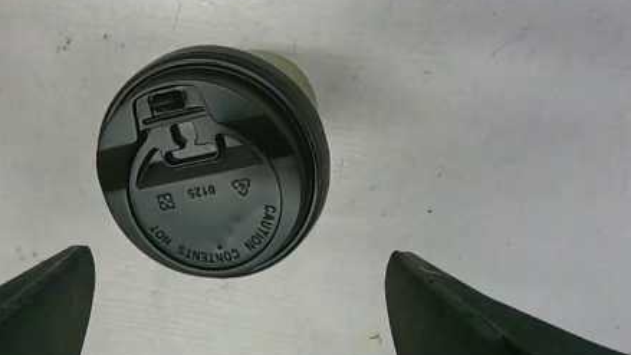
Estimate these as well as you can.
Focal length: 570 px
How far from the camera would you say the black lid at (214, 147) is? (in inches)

7.9 inches

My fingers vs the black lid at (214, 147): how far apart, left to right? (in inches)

left 0.4 inches

